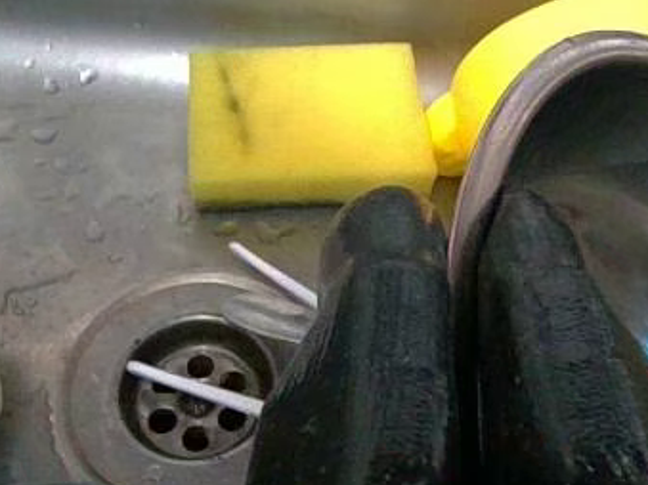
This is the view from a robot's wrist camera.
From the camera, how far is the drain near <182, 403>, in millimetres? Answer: Approx. 251 millimetres
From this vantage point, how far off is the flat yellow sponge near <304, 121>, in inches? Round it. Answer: Approx. 11 inches
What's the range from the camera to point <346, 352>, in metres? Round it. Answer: Approx. 0.07 metres
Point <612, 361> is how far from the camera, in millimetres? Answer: Approx. 64 millimetres
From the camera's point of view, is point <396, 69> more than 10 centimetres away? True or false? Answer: True
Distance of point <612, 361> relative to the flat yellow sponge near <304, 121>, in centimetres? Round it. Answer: Approx. 23 centimetres
